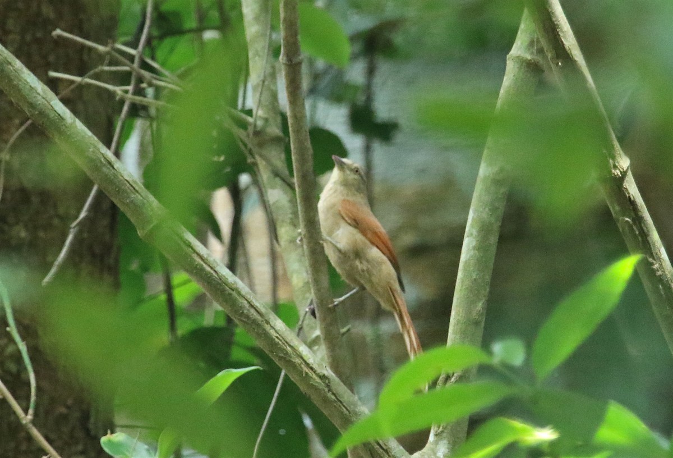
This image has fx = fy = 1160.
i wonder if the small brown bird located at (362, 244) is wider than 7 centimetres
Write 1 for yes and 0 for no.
0
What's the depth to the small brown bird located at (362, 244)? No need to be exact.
74 centimetres
